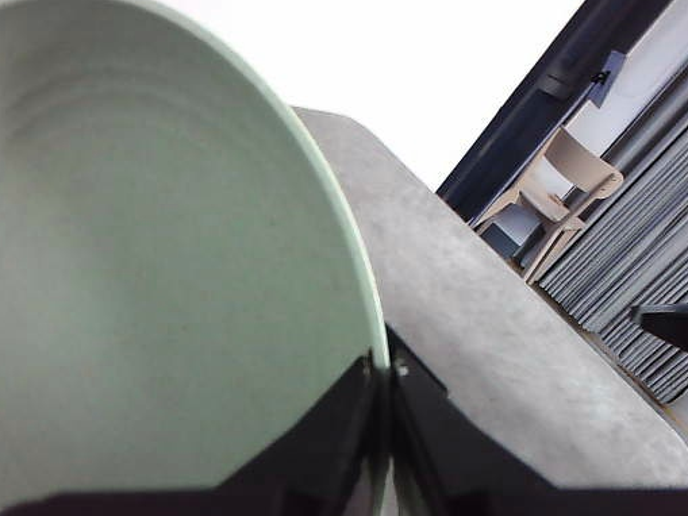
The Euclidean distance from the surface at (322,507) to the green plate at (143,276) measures 13.8 cm.
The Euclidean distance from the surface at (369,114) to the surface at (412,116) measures 15.1 cm.
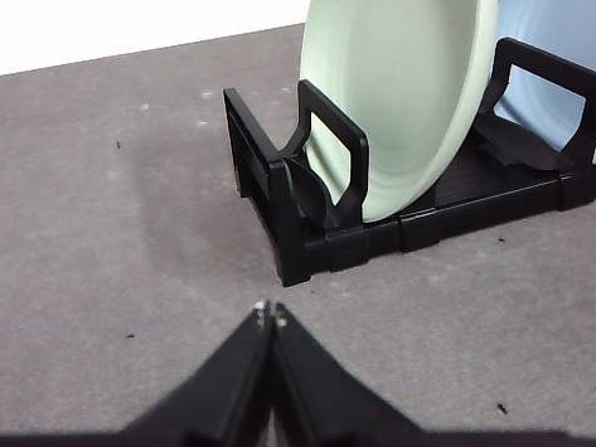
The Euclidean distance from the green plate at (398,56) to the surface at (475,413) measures 21.0 cm.
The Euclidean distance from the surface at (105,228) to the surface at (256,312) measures 30.4 cm.
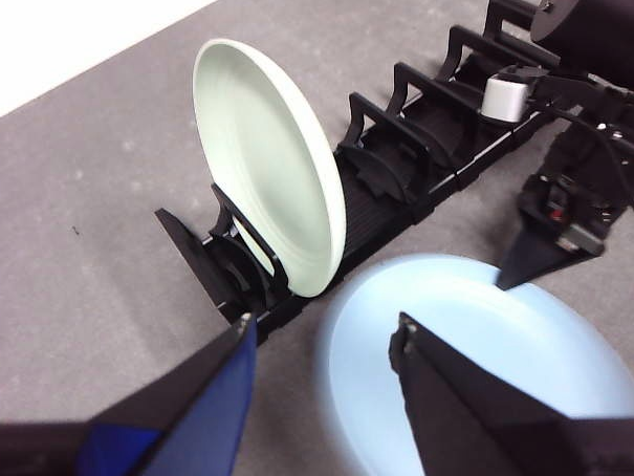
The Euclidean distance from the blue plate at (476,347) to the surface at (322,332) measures 12.4 cm.
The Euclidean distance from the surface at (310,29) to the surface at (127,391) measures 50.7 cm.
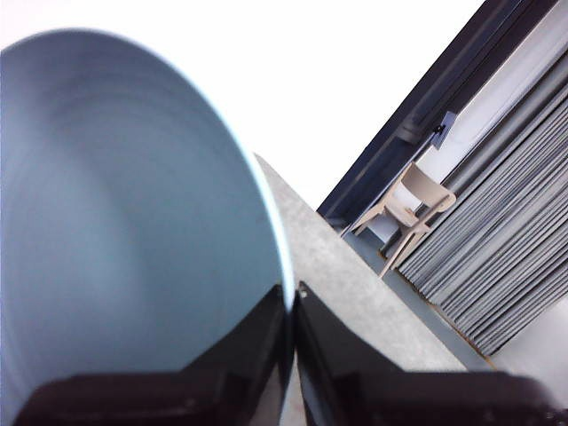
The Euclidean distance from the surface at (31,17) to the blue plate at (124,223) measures 49.9 cm.
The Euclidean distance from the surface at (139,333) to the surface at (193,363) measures 10.7 cm.
